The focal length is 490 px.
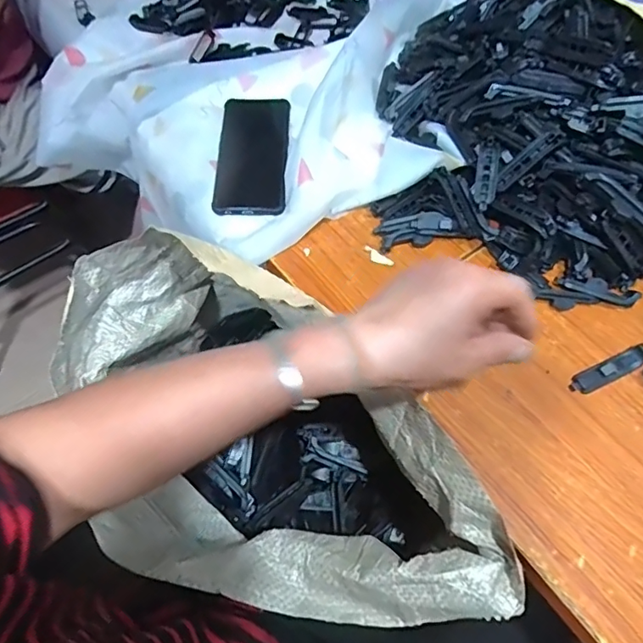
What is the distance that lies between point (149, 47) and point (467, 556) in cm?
67.4

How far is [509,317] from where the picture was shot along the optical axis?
1.093 feet

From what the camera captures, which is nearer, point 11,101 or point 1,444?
point 1,444

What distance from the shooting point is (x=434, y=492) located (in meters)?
0.366

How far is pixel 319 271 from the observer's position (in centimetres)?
48.7

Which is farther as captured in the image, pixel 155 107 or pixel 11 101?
pixel 11 101

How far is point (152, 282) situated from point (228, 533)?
255 millimetres

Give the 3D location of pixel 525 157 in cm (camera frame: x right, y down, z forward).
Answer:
(18.6, -15.0, 44.9)

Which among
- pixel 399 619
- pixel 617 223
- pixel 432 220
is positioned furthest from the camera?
pixel 432 220

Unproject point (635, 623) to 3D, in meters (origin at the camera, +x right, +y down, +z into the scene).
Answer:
(0.214, 0.206, 0.336)

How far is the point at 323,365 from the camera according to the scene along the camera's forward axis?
29.0 cm

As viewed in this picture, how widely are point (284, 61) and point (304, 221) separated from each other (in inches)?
9.36

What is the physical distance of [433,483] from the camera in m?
0.365

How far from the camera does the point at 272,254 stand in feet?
1.603

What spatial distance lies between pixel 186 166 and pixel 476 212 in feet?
1.026

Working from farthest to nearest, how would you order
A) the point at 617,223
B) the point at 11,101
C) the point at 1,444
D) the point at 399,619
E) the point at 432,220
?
the point at 11,101, the point at 432,220, the point at 617,223, the point at 399,619, the point at 1,444

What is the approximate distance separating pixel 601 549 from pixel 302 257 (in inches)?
13.63

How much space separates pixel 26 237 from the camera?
890 millimetres

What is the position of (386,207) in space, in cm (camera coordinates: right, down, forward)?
(6.6, -11.5, 49.8)

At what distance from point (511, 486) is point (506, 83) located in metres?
0.372

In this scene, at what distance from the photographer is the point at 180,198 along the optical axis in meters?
0.546

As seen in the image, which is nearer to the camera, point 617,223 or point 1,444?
point 1,444

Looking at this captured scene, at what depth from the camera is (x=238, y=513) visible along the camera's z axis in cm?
47.4
